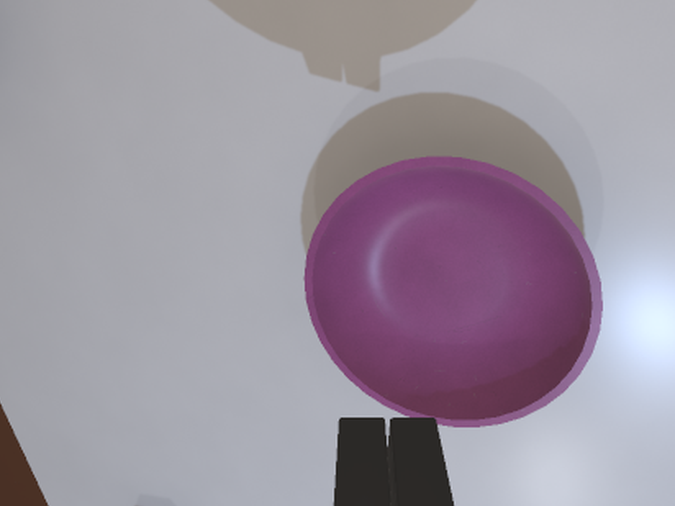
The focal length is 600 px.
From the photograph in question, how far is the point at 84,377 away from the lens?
30.3cm

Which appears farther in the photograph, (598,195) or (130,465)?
(130,465)

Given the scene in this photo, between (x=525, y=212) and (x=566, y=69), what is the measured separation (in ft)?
0.146

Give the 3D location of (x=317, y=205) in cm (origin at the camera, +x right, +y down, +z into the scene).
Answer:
(-0.7, -1.8, 22.5)

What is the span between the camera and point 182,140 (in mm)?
234

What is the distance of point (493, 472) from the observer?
242mm

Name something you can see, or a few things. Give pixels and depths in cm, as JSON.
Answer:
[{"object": "bowl", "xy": [453, 292], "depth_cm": 21.5}]

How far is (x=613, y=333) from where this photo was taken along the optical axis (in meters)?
0.205

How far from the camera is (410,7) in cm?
18.8

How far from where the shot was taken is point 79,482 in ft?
1.103

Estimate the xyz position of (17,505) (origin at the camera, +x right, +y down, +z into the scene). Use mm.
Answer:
(-761, 601, 1464)

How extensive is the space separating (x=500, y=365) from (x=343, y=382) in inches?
2.70

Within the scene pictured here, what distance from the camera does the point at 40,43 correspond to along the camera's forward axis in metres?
0.239

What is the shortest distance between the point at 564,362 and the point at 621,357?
0.093ft

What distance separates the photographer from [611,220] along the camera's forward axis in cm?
19.1
